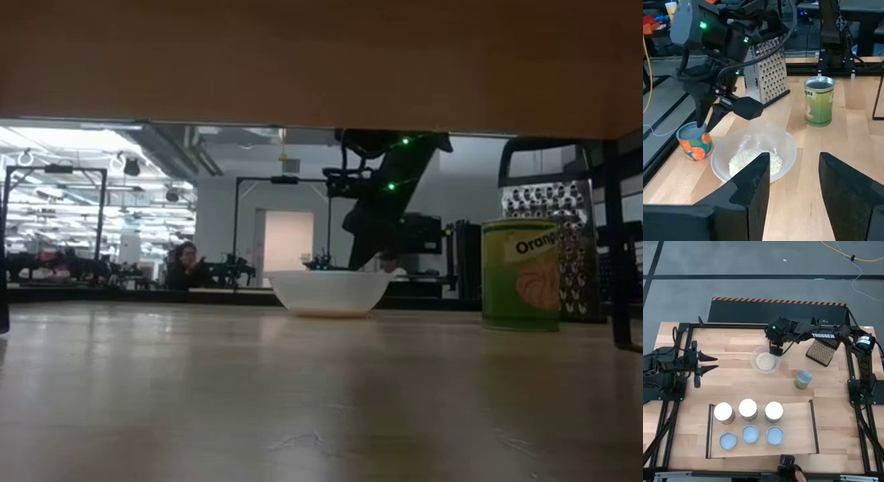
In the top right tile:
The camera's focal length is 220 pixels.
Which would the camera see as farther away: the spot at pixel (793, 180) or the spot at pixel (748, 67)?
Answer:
the spot at pixel (748, 67)
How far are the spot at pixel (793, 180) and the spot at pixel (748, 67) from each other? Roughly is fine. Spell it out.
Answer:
thirty-two centimetres
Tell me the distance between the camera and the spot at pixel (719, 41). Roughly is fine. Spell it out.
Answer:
thirty-six centimetres
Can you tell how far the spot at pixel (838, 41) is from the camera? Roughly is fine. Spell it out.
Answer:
sixty-four centimetres
